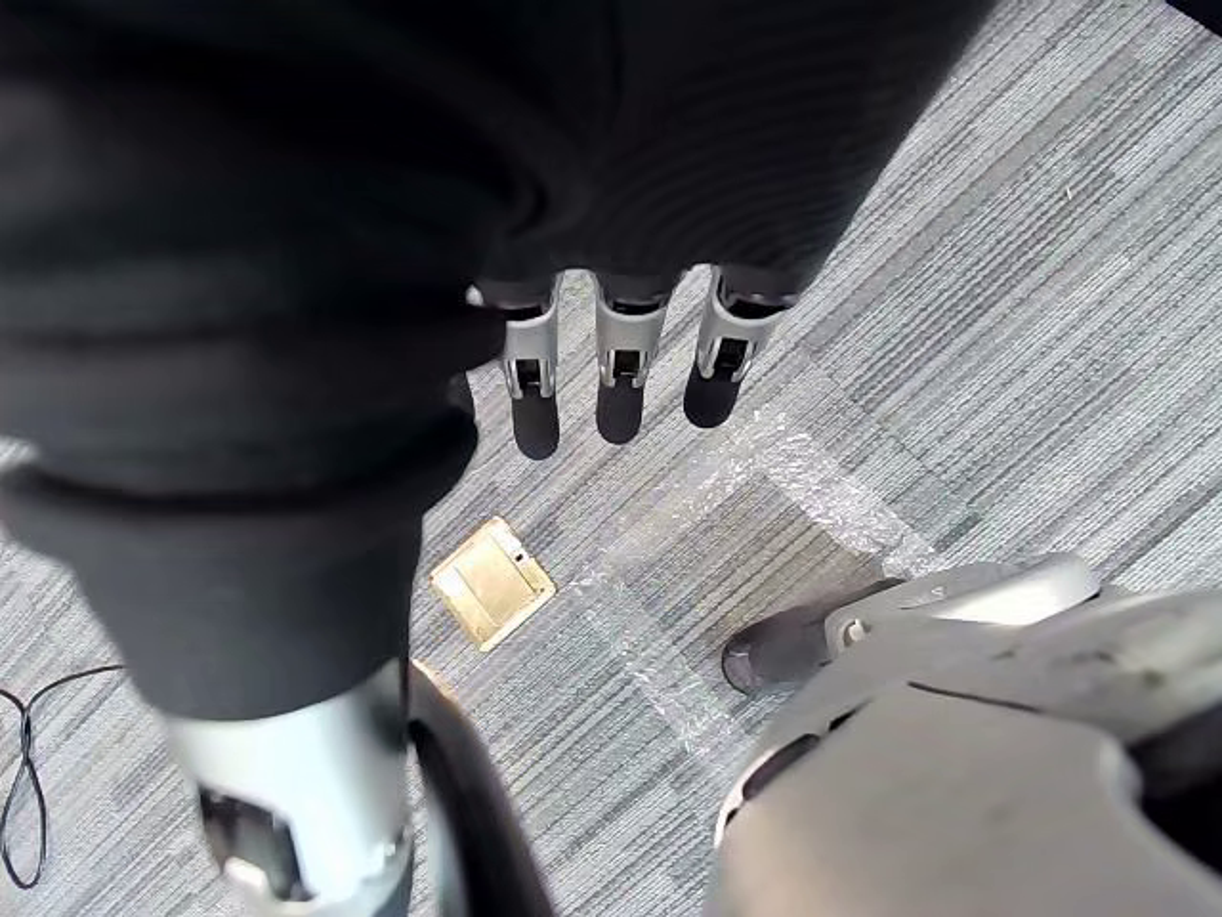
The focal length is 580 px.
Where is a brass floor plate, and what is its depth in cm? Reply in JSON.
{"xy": [493, 583], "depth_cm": 61.1}
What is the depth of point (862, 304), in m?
0.588
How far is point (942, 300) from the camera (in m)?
0.574
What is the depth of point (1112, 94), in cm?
55.9
